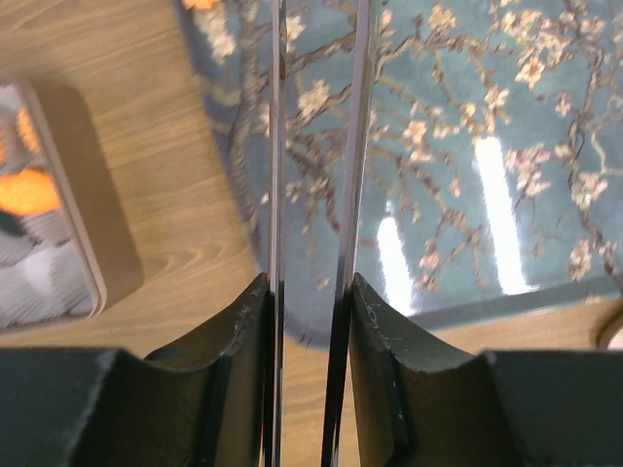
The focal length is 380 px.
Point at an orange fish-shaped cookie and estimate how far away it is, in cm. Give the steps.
Position in the image: (29, 194)
Edges: (21, 172), (33, 214)
Span in pixels = sqrt((33 - 21)**2 + (214 - 172)**2) = 44 px
Real span ~ 3.3 cm
Depth = focal length * real span / span in pixels = 380 * 3.3 / 44 = 28.5 cm
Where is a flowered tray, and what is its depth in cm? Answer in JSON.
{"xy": [492, 208], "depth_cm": 28.0}
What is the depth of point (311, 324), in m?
0.323
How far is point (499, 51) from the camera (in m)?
0.255
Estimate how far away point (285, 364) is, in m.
0.340
